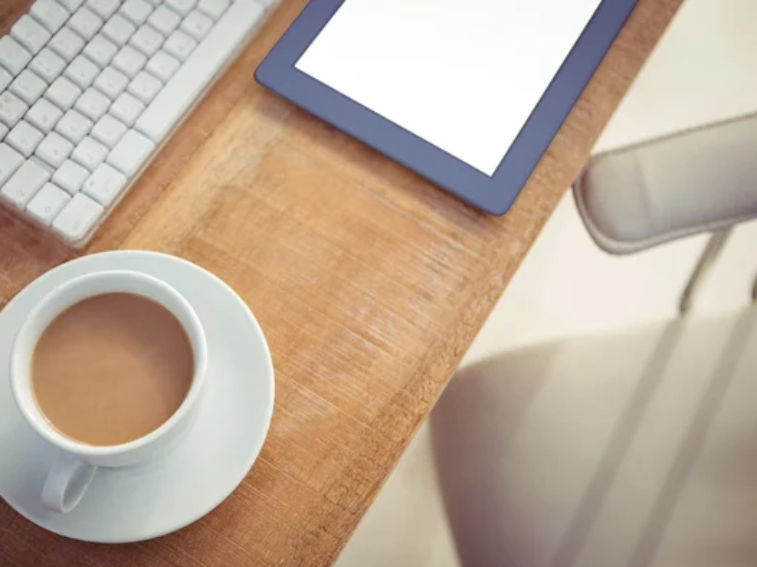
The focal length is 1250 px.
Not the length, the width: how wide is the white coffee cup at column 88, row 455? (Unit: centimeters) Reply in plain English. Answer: The real-world width of the white coffee cup at column 88, row 455 is close to 9.2 cm.
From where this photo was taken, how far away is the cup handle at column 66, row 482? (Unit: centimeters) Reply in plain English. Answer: Along the camera's viewing axis, the cup handle at column 66, row 482 is 59.1 cm out.
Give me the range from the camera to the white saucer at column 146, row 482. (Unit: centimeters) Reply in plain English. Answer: In this image, the depth of the white saucer at column 146, row 482 is roughly 63.5 cm.
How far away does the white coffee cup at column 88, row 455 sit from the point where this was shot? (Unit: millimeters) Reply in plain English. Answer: The white coffee cup at column 88, row 455 sits 584 mm from the camera.
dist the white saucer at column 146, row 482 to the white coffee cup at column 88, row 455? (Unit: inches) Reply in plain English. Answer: The straight-line distance between the white saucer at column 146, row 482 and the white coffee cup at column 88, row 455 is 2.3 in.
